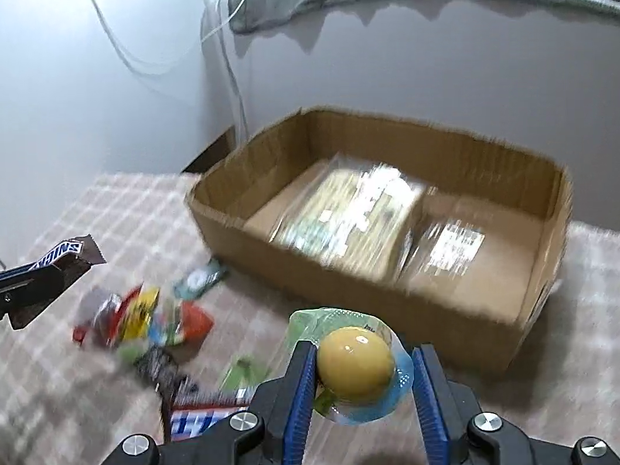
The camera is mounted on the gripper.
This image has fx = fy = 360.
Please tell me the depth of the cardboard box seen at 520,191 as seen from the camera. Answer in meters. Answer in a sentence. From where the picture was taken, the cardboard box seen at 520,191 is about 0.279 m away.
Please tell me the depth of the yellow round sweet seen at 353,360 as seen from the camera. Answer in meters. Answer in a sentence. From where the picture was taken, the yellow round sweet seen at 353,360 is about 0.108 m away.
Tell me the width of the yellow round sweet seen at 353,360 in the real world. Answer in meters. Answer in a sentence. From the image, the width of the yellow round sweet seen at 353,360 is estimated at 0.025 m.
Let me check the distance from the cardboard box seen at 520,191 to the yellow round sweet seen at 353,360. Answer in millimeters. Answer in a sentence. Between the cardboard box seen at 520,191 and the yellow round sweet seen at 353,360, the distance is 237 mm.
